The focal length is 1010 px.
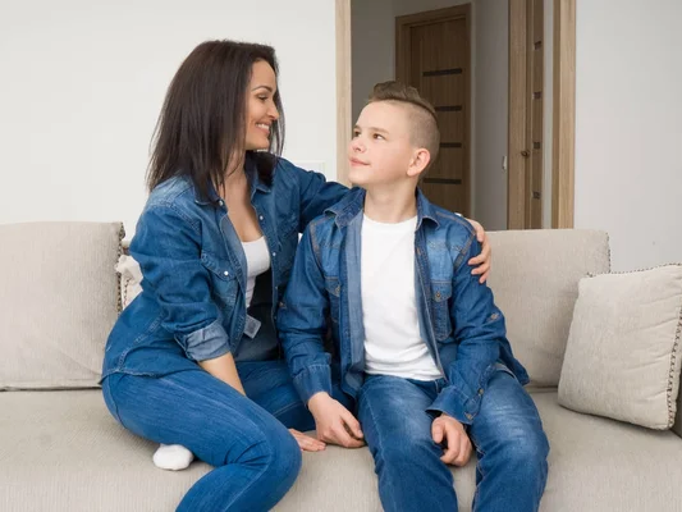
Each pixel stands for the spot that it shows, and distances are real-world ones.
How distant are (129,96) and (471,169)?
3746 millimetres

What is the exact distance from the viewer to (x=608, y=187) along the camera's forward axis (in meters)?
4.90

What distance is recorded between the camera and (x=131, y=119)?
181 inches

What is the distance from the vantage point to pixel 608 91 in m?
4.84

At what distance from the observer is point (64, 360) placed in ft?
7.75

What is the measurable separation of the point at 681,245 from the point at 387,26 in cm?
404

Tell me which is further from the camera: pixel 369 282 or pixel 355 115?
pixel 355 115

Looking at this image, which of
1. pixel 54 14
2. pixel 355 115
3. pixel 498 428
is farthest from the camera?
pixel 355 115

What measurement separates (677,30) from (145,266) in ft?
11.9

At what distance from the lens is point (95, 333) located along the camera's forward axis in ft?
7.82

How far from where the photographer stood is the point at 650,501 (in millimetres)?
1920

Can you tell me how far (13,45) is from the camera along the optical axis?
455cm

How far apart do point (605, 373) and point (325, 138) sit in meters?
2.72

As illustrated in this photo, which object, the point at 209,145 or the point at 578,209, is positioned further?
the point at 578,209

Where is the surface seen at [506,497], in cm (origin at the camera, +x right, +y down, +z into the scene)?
(29, 42, 177)

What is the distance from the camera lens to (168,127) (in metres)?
2.08

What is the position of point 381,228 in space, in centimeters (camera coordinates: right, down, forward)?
(9, -6, 215)

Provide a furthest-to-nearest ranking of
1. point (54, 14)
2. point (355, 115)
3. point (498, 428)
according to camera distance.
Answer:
point (355, 115) → point (54, 14) → point (498, 428)

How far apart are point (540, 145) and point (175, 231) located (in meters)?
3.76

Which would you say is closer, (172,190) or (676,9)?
(172,190)

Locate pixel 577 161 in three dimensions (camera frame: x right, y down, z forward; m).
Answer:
(1.14, -0.45, 4.88)

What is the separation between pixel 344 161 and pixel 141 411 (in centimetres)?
288

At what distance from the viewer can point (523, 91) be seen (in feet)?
19.7
